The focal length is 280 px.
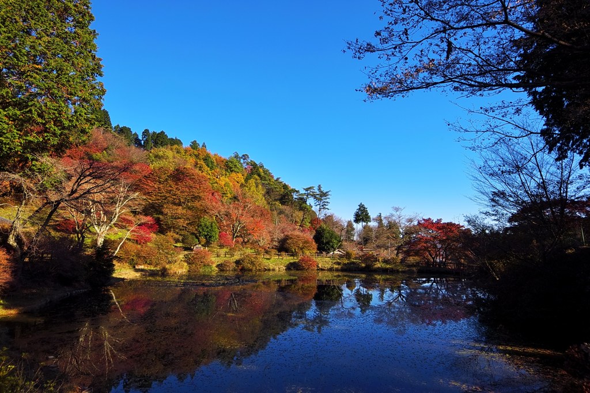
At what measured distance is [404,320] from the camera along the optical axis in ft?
31.2

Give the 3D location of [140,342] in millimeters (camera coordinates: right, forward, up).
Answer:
(-3676, 6711, -3471)

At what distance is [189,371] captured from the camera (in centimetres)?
541

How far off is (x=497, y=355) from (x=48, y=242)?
1466cm

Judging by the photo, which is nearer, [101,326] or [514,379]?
[514,379]

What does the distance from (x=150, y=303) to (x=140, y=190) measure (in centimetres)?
1818

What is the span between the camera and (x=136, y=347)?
6410 mm

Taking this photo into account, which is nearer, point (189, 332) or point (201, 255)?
point (189, 332)

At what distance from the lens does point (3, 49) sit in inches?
294

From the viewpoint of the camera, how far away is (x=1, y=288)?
27.3ft

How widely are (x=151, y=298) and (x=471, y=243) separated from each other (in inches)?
613

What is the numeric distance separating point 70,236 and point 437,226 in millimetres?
26174

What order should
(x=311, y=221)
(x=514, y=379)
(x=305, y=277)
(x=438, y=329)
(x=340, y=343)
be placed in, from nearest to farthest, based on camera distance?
1. (x=514, y=379)
2. (x=340, y=343)
3. (x=438, y=329)
4. (x=305, y=277)
5. (x=311, y=221)

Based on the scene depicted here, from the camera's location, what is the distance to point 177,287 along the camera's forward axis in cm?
1406

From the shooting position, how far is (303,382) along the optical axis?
513 centimetres

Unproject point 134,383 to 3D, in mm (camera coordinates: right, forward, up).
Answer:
(-2763, 4863, -3219)

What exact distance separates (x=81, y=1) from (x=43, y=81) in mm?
3805

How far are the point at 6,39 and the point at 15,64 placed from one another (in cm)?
61

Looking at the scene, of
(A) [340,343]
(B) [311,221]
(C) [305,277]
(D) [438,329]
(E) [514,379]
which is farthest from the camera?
(B) [311,221]

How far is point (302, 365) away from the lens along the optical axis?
5895mm

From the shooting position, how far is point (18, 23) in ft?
25.4

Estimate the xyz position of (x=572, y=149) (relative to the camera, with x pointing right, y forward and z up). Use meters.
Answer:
(7.97, 8.11, 1.35)

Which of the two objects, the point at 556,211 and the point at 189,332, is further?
the point at 556,211
